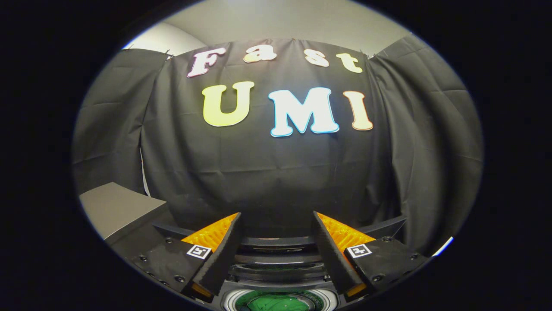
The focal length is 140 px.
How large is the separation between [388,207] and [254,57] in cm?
145.1

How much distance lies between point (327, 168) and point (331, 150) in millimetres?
113

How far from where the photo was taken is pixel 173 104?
64.7 centimetres

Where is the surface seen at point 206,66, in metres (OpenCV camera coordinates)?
(-0.519, -0.765, 0.666)

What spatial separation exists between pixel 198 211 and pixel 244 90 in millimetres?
891

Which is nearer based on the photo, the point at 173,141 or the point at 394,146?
the point at 394,146

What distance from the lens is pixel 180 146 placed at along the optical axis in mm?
692

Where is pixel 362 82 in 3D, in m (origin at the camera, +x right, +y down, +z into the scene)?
(0.573, -0.631, 0.712)

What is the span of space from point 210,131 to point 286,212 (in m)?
0.668

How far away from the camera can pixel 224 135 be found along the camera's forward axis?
720 mm

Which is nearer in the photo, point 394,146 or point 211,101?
point 394,146

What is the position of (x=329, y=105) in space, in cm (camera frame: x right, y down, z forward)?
(27.1, -35.5, 68.7)

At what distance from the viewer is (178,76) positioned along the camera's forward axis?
62.2 centimetres

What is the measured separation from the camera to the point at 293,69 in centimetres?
68.8

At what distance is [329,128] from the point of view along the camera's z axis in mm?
692

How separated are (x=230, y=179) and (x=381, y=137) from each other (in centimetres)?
94.2

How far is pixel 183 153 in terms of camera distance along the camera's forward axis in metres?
0.698

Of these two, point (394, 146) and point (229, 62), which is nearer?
point (394, 146)

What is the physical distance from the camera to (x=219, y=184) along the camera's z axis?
72.2 centimetres

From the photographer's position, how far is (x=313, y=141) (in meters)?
0.705

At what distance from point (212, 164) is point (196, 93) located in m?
0.543
